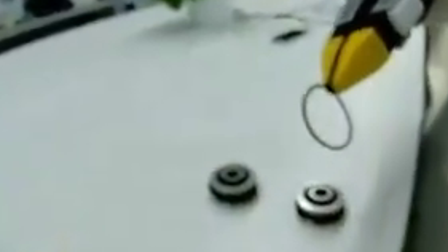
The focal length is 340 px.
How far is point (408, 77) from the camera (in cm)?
57.4
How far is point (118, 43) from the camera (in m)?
0.862
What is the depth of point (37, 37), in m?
2.210
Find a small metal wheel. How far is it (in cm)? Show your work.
Location: (231, 182)
Opposite edges: (209, 185), (255, 185)
Apparent span = 255 - 209 = 46 px
Real span ≈ 4.1 cm
Depth = focal length × real span / apparent span = 340 × 4.1 / 46 = 30.3 cm
